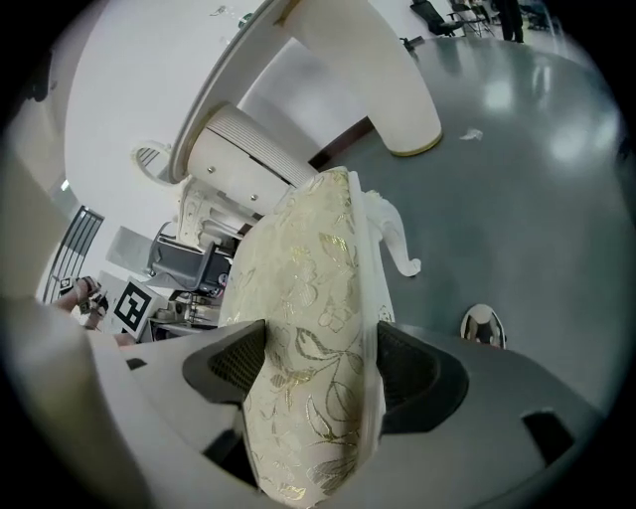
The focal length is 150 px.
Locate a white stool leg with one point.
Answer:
(397, 234)

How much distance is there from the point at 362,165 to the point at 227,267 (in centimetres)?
174.6

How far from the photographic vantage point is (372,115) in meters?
0.48

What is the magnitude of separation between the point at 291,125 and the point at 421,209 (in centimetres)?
90.3

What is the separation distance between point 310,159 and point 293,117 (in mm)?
317

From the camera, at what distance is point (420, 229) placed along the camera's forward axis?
434 mm

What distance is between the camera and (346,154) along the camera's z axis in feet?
2.87

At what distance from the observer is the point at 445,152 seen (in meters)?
0.42

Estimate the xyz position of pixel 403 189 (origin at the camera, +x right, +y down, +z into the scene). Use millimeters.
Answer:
(333, -240, 520)

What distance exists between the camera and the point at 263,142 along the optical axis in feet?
1.76

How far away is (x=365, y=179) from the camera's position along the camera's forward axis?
689 mm

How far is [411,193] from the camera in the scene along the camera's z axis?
49.2cm

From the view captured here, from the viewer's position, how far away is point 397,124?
0.46 m

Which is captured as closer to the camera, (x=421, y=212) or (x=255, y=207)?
(x=421, y=212)

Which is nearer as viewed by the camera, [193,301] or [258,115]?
[258,115]

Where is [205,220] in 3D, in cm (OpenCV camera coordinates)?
(-88.2, -23.6, 99.6)

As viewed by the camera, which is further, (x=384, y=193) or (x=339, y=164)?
(x=339, y=164)

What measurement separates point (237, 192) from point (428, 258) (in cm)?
78.1
